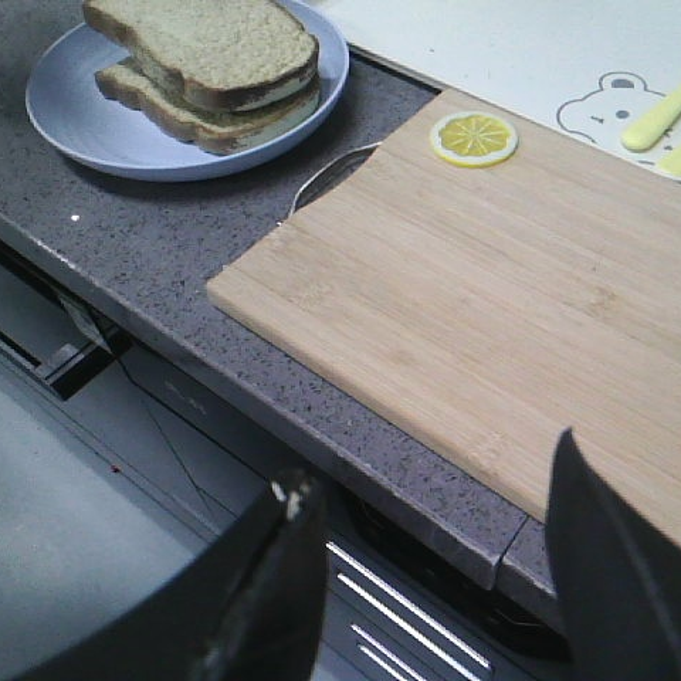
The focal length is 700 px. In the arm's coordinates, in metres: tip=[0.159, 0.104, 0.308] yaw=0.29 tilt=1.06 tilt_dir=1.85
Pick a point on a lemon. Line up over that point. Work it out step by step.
Lemon: at (468, 138)
Where the gripper would land: below the picture
Gap right in the picture ≈ 0.031 m
Gap up in the picture ≈ 0.342 m
Picture right, in the arm's axes = (cos(yaw), sin(yaw)) = (cos(0.29), sin(0.29)) = (0.958, 0.286)
Picture up, in the arm's axes = (-sin(yaw), cos(yaw)) = (-0.286, 0.958)
Move = gap right · picture right + gap up · picture up = 0.031 · (0.958, 0.286) + 0.342 · (-0.286, 0.958) = (-0.068, 0.337) m
Goal = tip + move = (0.159, 0.104) + (-0.068, 0.337) = (0.091, 0.441) m
Distance to move = √((-0.068)² + 0.337²) = 0.344 m
Lined up to begin with (within 0.02 m)? 0.344 ≥ 0.02, so no
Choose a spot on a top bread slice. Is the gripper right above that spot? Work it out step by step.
Top bread slice: at (231, 56)
Where the gripper would land: below the picture
Gap right in the picture ≈ -0.125 m
Gap up in the picture ≈ 0.384 m
Picture right, in the arm's axes = (cos(yaw), sin(yaw)) = (cos(0.29), sin(0.29)) = (0.958, 0.286)
Picture up, in the arm's axes = (-sin(yaw), cos(yaw)) = (-0.286, 0.958)
Move = gap right · picture right + gap up · picture up = -0.125 · (0.958, 0.286) + 0.384 · (-0.286, 0.958) = (-0.230, 0.332) m
Goal = tip + move = (0.159, 0.104) + (-0.230, 0.332) = (-0.071, 0.436) m
Distance to move = √((-0.230)² + 0.332²) = 0.404 m
Lined up (within 0.02 m)? 0.404 ≥ 0.02, so no
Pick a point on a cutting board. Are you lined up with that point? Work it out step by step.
Cutting board: at (544, 291)
Where the gripper would land: below the picture
Gap right in the picture ≈ 0.065 m
Gap up in the picture ≈ 0.212 m
Picture right, in the arm's axes = (cos(yaw), sin(yaw)) = (cos(0.29), sin(0.29)) = (0.958, 0.286)
Picture up, in the arm's axes = (-sin(yaw), cos(yaw)) = (-0.286, 0.958)
Move = gap right · picture right + gap up · picture up = 0.065 · (0.958, 0.286) + 0.212 · (-0.286, 0.958) = (0.002, 0.222) m
Goal = tip + move = (0.159, 0.104) + (0.002, 0.222) = (0.161, 0.326) m
Distance to move = √(0.002² + 0.222²) = 0.222 m
Lined up (within 0.02 m)? 0.222 ≥ 0.02, so no
